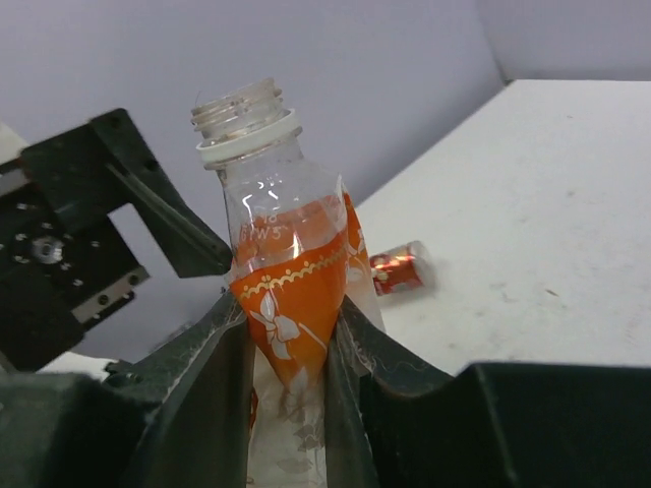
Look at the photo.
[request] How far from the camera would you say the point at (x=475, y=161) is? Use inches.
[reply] 27.6 inches
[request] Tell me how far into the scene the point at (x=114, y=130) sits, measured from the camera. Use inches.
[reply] 9.2 inches
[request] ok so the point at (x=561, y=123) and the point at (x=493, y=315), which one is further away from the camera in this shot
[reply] the point at (x=561, y=123)
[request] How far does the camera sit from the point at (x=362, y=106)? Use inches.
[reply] 30.4 inches
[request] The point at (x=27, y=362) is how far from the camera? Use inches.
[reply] 8.2 inches
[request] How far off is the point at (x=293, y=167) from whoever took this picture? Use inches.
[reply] 5.0 inches
